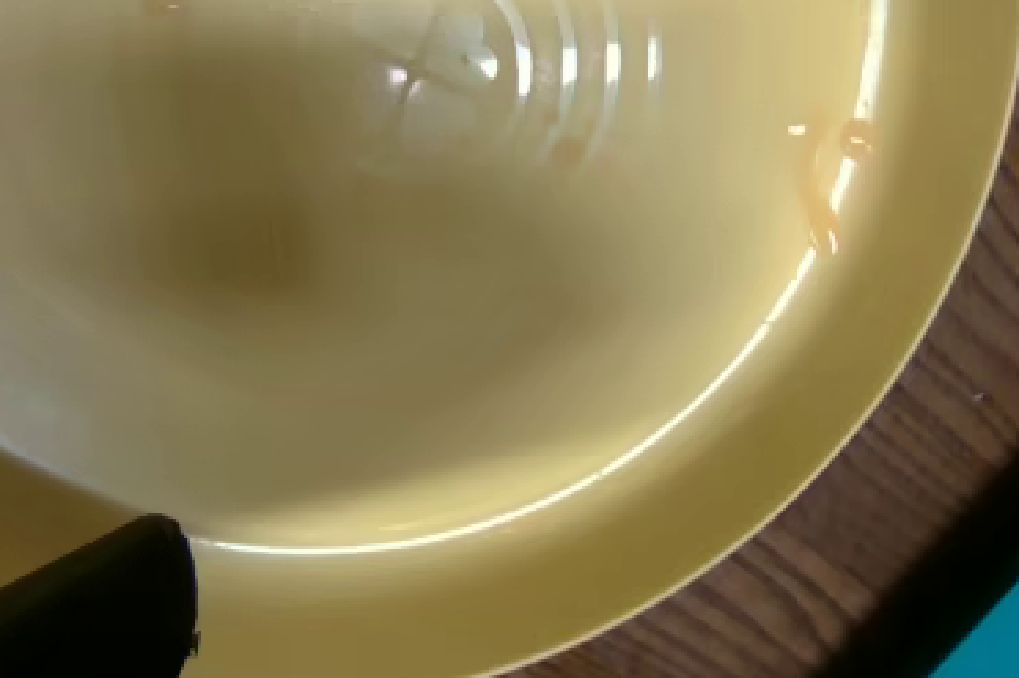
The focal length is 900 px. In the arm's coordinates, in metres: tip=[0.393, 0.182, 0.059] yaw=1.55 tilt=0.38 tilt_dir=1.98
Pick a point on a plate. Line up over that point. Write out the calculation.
Plate: pixel (374, 111)
Where the gripper would land: (494, 345)
Offset right in the image: about -0.017 m
Offset up in the image: about 0.040 m
Image right, in the arm's axes = (cos(yaw), sin(yaw)) = (cos(1.55), sin(1.55)) = (0.021, 1.000)
Image up, in the arm's axes = (-sin(yaw), cos(yaw)) = (-1.000, 0.021)
Move = offset right * image right + offset up * image up = -0.017 * (0.021, 1.000) + 0.040 * (-1.000, 0.021) = (-0.040, -0.016) m
Goal = tip + move = (0.393, 0.182) + (-0.040, -0.016) = (0.353, 0.166) m
Length of the move = sqrt((-0.040)^2 + (-0.016)^2) = 0.043 m
Lined up before moving (within 0.02 m)? 0.043 >= 0.02, so no
